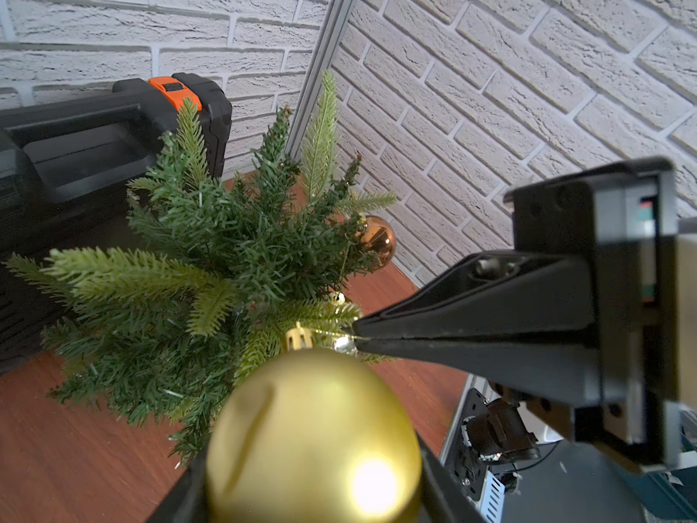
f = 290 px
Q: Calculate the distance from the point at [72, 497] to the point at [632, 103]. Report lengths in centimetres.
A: 92 cm.
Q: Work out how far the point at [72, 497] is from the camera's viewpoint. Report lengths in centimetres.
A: 29 cm.
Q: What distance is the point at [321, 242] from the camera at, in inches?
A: 6 in.
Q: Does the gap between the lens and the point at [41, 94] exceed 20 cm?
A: Yes.
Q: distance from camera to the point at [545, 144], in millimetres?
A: 606 mm.
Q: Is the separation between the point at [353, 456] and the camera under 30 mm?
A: No.
